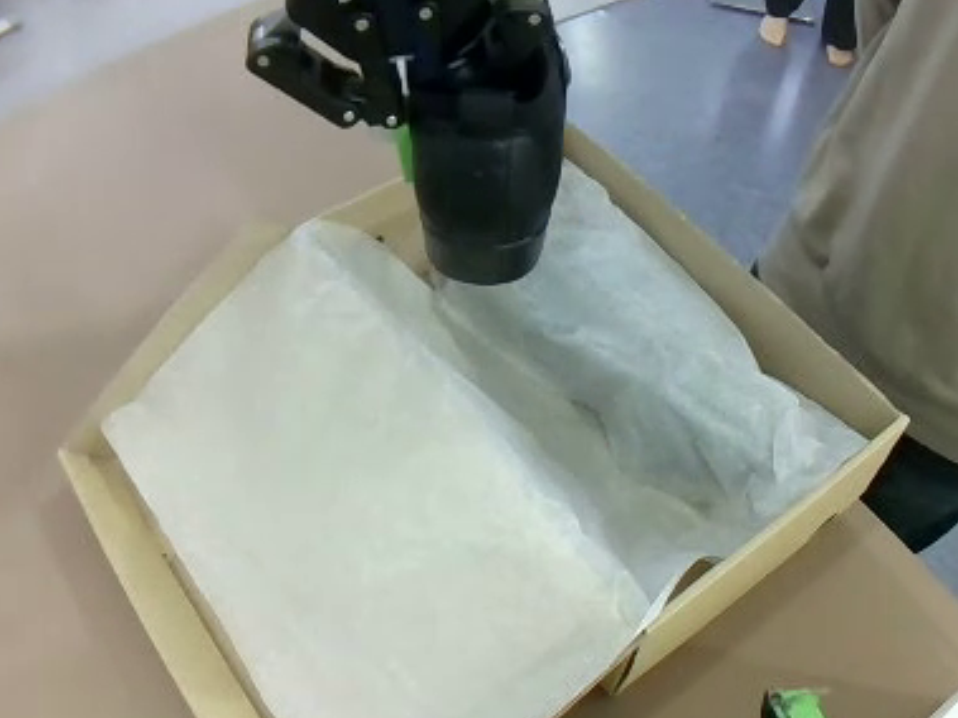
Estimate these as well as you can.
Given the box located at <789, 350>, is the white tissue paper located at <430, 499> down or up from it in the picture?
down
Which way across the photo must the box located at <789, 350> be dragged so that it reaches the white tissue paper located at <430, 499>? Answer right or left.
left
Quick check: is the white tissue paper located at <430, 499> more than 15 cm wide? Yes or no?
yes
